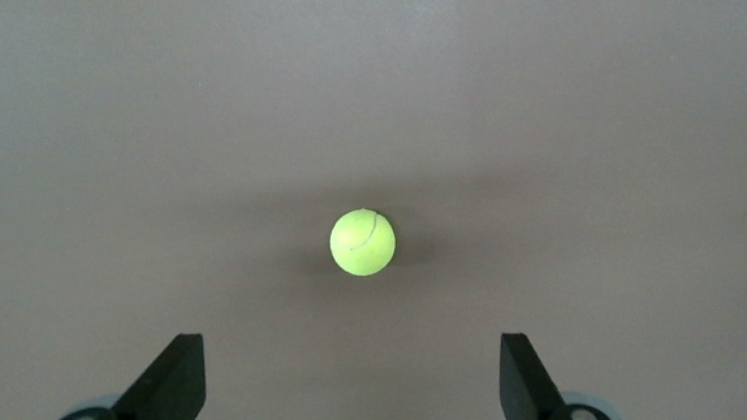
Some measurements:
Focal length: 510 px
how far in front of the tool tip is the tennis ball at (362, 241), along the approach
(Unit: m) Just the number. 0.34
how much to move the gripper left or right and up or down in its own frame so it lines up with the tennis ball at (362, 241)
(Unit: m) left by 0.01, down by 0.06
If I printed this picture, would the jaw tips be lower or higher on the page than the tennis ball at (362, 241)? Lower
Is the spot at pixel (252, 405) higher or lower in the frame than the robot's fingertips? Lower
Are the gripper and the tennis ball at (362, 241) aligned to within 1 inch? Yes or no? No
